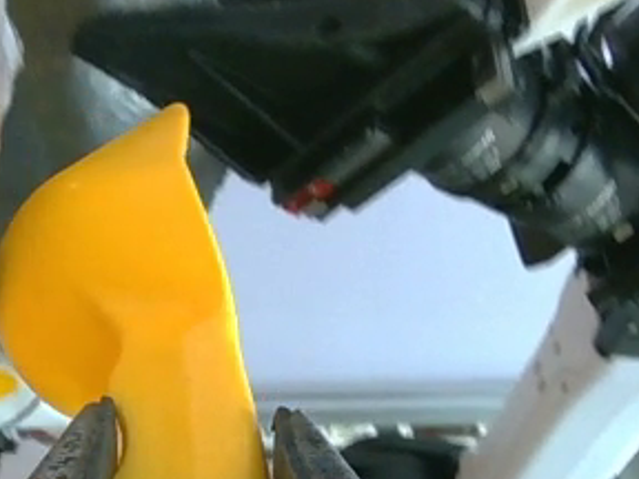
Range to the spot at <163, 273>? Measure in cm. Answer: I'd estimate 16.4 centimetres.
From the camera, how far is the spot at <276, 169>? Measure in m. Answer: Around 0.334 metres.
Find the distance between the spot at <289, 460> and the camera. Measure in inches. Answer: Depth: 4.6 inches.
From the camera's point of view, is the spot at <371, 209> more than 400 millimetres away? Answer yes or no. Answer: yes
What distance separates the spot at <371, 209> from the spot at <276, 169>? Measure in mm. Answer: I get 485 millimetres.
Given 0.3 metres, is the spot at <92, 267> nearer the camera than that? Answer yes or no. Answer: yes
